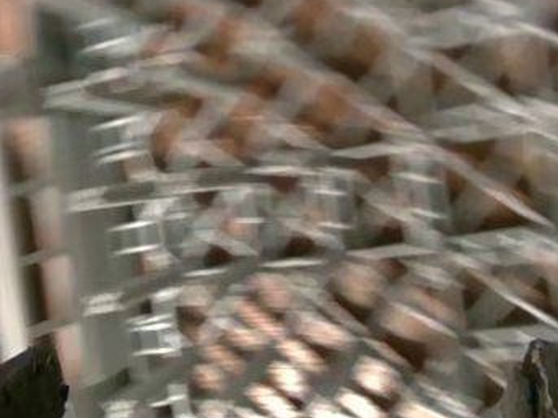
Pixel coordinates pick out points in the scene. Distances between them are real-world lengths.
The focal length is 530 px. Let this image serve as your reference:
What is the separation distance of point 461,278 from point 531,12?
13.6 centimetres

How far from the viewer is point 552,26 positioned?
246mm

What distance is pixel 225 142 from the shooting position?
32.1 cm

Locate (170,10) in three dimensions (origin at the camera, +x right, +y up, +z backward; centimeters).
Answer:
(-6.8, 12.3, -32.4)

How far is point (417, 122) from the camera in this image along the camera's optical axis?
0.901 feet

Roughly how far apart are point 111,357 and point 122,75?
0.581 ft

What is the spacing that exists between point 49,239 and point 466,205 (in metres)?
0.23

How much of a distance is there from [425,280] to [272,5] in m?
0.18

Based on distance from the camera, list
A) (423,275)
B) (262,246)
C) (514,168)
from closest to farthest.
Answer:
(514,168)
(423,275)
(262,246)

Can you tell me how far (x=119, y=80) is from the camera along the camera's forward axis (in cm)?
33.9

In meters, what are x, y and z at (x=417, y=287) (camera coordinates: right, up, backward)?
(0.075, -0.042, -0.286)

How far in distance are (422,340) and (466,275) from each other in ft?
0.14

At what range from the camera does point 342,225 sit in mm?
294

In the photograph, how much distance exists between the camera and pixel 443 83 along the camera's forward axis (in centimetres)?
26.8

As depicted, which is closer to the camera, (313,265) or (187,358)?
(313,265)

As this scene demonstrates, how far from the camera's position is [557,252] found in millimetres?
258

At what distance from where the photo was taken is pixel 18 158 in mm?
284

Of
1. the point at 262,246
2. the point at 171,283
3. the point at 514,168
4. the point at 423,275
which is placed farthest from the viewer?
the point at 171,283

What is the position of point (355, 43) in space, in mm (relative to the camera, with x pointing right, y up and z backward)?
(42, 90, -284)

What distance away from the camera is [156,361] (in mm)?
351

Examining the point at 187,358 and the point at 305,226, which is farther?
the point at 187,358

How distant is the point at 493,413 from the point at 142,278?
226 mm

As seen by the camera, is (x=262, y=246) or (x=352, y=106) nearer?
(x=352, y=106)
